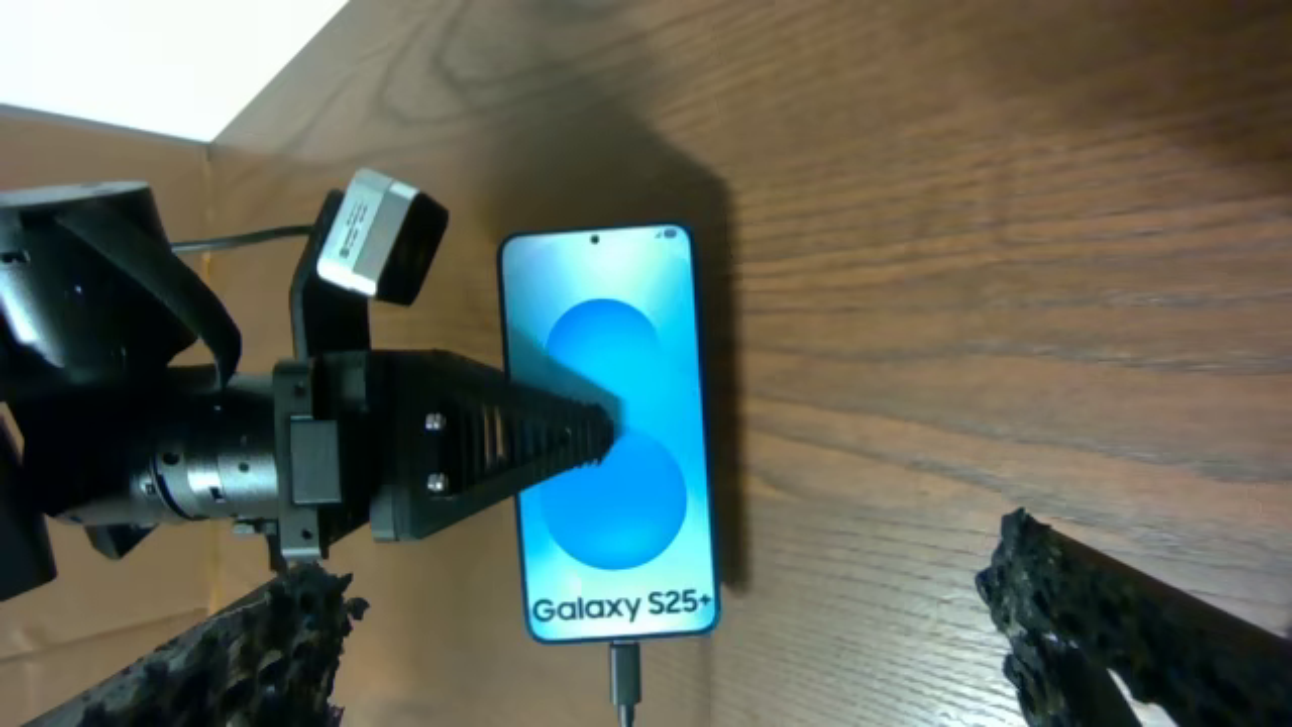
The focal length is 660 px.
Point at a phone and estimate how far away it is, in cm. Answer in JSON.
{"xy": [594, 283], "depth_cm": 24.6}
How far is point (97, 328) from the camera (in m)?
0.211
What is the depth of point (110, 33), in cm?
58.0
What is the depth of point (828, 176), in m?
0.232
